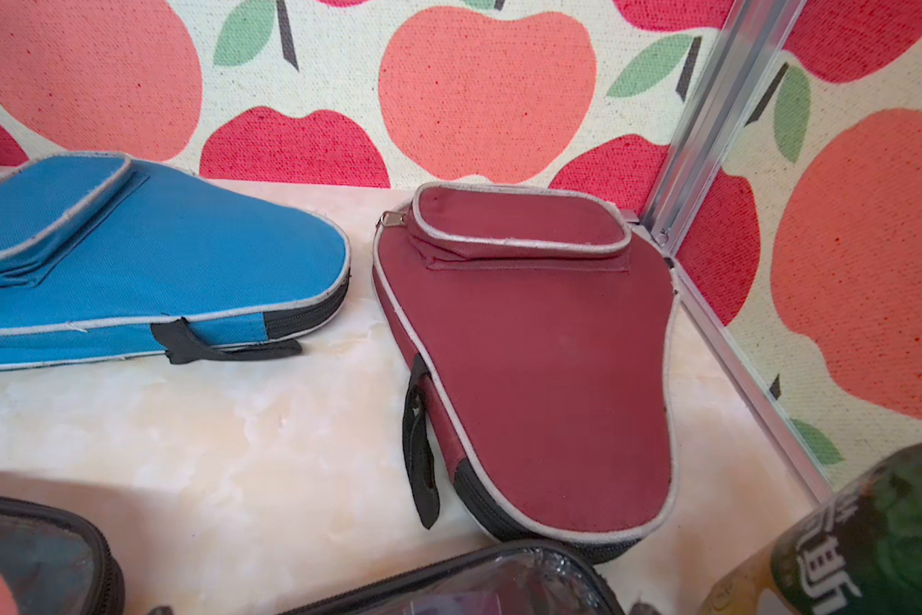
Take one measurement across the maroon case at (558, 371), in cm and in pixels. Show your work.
True size ≈ 12.7 cm
Edges: (411, 370), (665, 373)
Size in the image = √((665 − 411)² + (373 − 370)²) = 254 px
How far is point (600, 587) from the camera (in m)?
0.15
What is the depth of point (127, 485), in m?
0.21
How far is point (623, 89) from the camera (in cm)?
38.8
